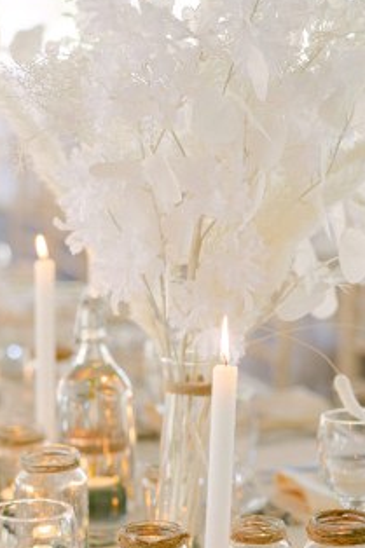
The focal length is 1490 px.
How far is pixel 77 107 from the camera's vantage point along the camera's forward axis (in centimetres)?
174

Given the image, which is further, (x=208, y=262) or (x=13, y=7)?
(x=13, y=7)

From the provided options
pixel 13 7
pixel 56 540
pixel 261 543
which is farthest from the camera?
pixel 13 7

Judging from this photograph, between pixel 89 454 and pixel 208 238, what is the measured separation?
1.55 feet

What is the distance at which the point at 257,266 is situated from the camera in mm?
1645

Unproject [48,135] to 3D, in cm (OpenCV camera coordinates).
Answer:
(-17, -18, 190)

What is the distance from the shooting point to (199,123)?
1.60 meters

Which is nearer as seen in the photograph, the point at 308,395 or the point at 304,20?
the point at 304,20

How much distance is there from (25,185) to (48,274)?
534cm

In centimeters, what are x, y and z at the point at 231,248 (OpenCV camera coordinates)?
(5, -3, 163)

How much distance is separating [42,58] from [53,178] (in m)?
0.22

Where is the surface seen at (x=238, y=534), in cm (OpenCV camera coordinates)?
(6, 29, 166)

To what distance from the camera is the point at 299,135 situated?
5.40 feet

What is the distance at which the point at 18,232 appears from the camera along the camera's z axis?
7.80 meters

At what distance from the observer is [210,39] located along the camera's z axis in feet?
5.38

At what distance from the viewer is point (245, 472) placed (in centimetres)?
212

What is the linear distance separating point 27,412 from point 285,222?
950mm

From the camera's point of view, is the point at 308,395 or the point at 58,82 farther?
the point at 308,395

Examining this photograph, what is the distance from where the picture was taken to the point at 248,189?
1630mm

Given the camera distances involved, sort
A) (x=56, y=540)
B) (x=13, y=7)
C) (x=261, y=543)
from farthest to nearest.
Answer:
(x=13, y=7), (x=261, y=543), (x=56, y=540)

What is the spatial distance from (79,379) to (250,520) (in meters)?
0.48

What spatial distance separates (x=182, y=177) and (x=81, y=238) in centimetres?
18

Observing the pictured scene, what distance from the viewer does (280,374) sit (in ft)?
12.1
